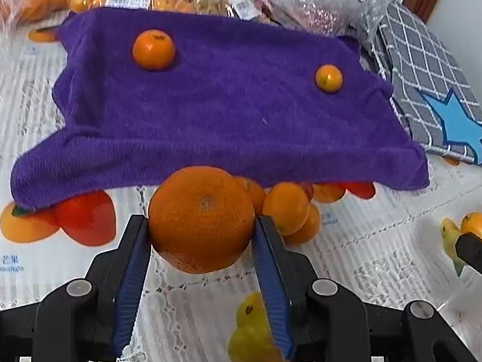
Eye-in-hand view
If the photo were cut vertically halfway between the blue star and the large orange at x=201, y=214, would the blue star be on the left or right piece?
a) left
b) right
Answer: b
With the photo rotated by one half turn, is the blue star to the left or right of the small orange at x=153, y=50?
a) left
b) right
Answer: a
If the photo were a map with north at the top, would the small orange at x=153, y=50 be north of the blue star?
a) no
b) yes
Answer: b
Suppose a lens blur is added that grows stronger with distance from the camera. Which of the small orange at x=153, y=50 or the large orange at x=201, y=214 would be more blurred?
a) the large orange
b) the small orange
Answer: b
